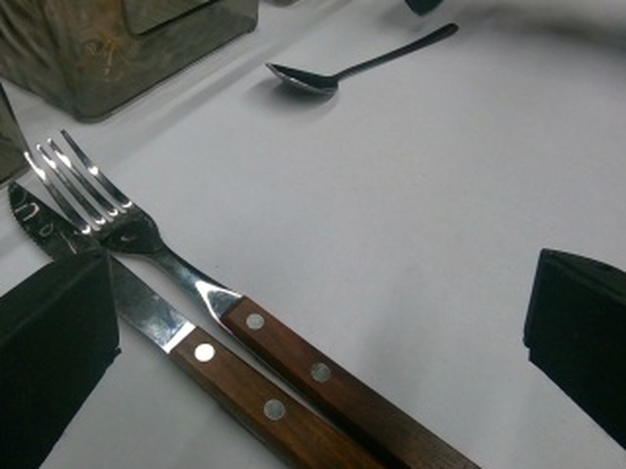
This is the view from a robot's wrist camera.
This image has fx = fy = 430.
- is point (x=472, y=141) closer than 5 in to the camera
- Nope
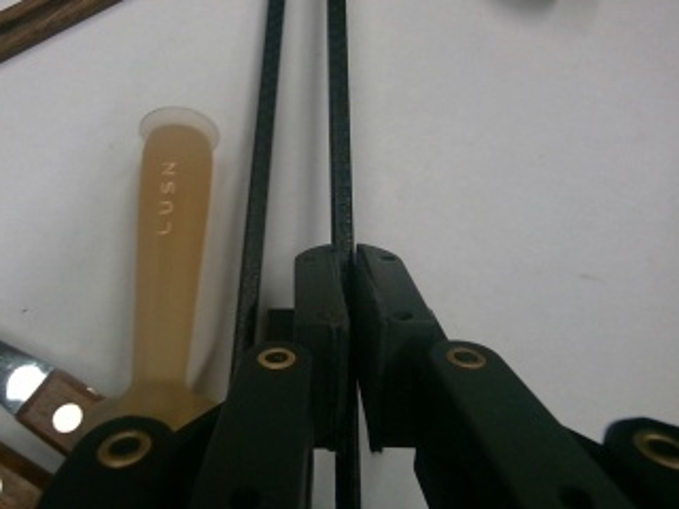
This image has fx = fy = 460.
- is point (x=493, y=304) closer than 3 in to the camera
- Nope
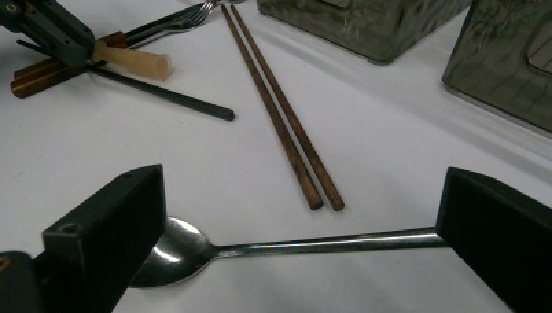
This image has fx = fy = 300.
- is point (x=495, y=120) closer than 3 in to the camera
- Nope
